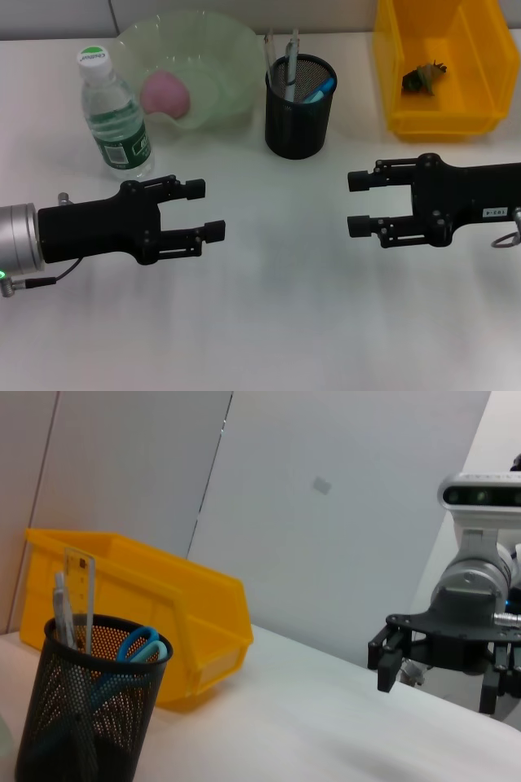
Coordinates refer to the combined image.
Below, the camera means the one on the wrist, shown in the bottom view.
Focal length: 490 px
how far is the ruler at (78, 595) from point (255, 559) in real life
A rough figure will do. 56cm.
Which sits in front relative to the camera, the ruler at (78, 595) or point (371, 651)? The ruler at (78, 595).
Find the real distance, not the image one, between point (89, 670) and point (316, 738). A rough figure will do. 29cm.
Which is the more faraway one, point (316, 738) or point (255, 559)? Point (255, 559).
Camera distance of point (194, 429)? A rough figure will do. 76cm.
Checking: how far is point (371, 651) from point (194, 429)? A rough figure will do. 50cm.
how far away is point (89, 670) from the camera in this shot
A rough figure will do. 29cm.
